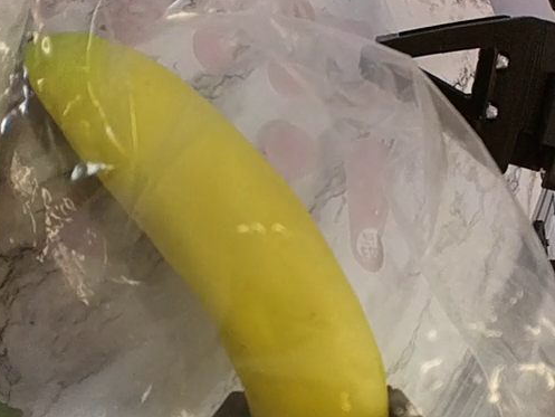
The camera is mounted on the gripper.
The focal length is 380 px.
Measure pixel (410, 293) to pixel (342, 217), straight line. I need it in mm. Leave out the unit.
81
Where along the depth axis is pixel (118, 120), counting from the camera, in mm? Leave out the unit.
94
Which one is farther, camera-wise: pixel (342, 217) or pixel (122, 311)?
pixel (342, 217)
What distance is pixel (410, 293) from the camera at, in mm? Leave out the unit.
231
